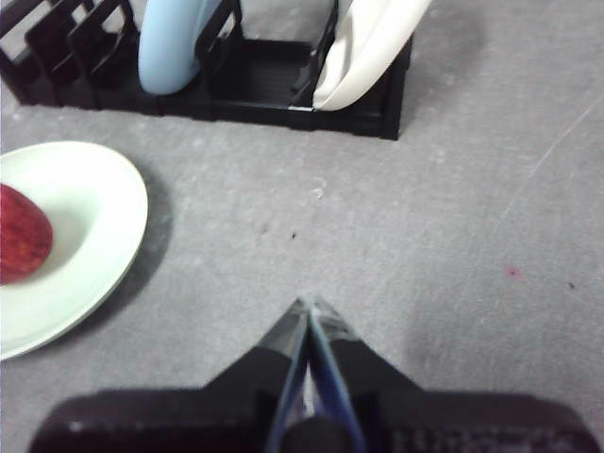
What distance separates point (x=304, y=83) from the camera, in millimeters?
387 mm

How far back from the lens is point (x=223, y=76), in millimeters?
426 mm

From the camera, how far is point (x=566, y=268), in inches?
11.7 in

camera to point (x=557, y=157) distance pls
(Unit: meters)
0.356 m

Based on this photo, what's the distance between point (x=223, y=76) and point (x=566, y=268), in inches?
13.5 in

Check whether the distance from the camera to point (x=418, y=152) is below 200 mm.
no

